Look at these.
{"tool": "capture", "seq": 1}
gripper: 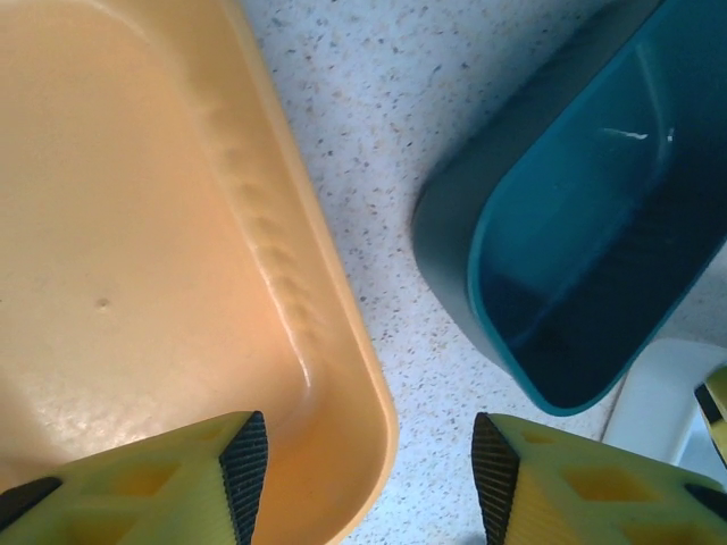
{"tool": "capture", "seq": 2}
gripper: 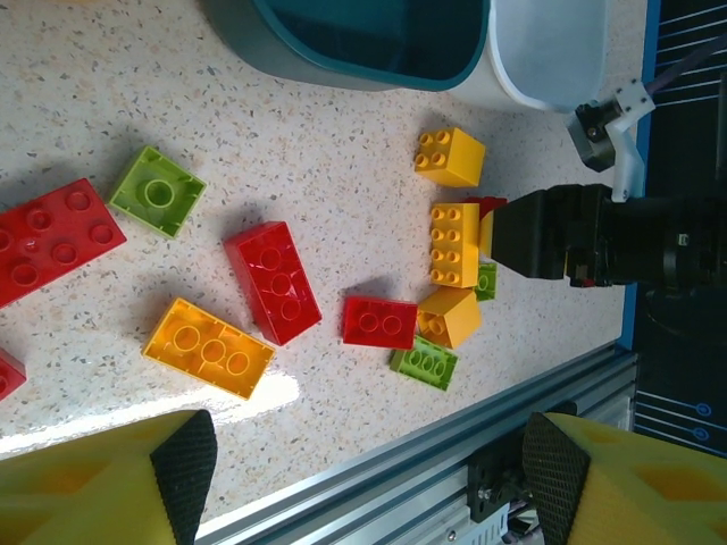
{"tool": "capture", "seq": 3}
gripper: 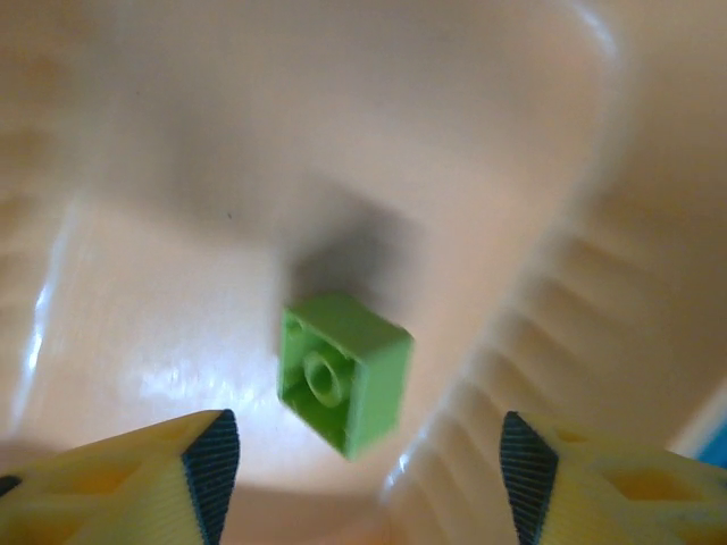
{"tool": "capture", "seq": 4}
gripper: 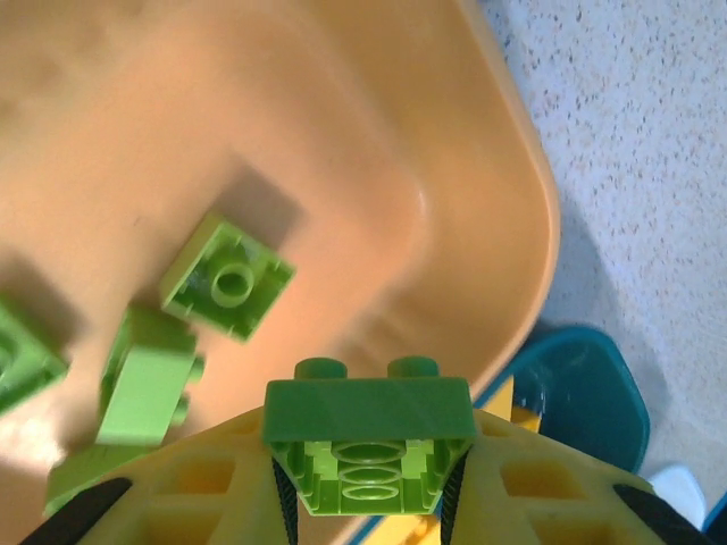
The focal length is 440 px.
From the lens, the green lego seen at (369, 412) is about 6.8 cm away.
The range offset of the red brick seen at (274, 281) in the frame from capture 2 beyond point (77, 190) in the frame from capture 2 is 6.2 cm.
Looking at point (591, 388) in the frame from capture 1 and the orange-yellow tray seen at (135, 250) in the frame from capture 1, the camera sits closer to the orange-yellow tray seen at (135, 250) in the frame from capture 1.
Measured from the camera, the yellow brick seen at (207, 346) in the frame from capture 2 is 22.6 cm away.
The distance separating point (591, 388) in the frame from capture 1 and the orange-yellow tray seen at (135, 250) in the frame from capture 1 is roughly 25.8 cm.
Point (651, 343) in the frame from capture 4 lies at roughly 34.6 cm from the camera.
